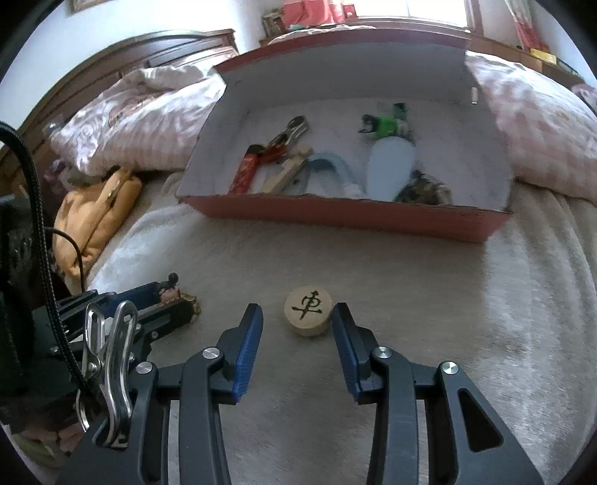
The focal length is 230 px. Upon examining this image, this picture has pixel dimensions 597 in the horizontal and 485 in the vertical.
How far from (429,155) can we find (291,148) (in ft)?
0.433

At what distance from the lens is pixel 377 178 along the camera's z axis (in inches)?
6.67

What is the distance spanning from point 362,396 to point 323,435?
2.23 inches

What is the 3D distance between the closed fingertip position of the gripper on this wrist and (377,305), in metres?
0.049

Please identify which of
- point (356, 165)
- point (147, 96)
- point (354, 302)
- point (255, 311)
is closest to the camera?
point (255, 311)

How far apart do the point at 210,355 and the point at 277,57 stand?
0.267 m

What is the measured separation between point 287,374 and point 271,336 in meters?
0.027

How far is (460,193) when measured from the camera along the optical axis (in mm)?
152

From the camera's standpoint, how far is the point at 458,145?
16.2cm

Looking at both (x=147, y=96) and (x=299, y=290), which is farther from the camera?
(x=147, y=96)

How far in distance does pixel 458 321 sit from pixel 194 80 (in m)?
0.789

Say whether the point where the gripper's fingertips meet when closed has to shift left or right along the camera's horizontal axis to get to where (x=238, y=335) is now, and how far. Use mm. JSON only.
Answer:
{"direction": "left", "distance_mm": 26}

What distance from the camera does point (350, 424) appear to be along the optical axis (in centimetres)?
9.3

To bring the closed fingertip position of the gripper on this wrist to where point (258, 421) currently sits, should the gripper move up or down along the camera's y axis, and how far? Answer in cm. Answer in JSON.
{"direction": "down", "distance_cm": 6.1}

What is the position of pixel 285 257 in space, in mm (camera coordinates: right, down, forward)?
(-10, 5, 176)

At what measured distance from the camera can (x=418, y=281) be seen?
0.136 m

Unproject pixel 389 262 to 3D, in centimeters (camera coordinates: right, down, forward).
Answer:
(6.3, 0.8, 15.1)

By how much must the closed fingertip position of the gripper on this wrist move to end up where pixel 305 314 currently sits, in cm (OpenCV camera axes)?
(0.3, 0.0, 0.0)

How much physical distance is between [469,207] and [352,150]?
126 mm

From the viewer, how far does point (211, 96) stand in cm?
32.9

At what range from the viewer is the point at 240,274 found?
0.177m

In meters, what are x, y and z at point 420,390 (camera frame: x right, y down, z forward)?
(0.043, 0.049, 0.062)

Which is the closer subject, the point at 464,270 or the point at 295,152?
the point at 464,270

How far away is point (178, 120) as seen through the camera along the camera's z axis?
0.306 metres

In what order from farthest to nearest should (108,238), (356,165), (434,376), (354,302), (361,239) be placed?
1. (108,238)
2. (356,165)
3. (361,239)
4. (354,302)
5. (434,376)

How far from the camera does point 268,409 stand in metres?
0.108

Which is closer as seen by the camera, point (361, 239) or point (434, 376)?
point (434, 376)
